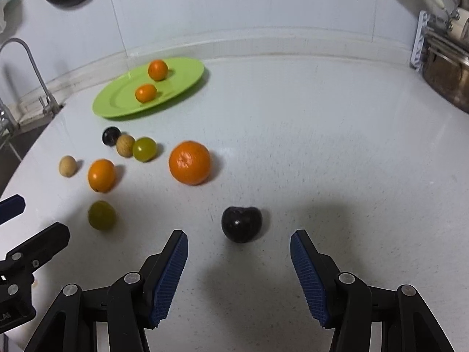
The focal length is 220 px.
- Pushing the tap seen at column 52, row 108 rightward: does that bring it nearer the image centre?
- yes
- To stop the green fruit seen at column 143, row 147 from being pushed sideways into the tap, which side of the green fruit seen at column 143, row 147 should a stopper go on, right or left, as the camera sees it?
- left
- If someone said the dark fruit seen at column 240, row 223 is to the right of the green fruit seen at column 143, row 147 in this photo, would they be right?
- yes
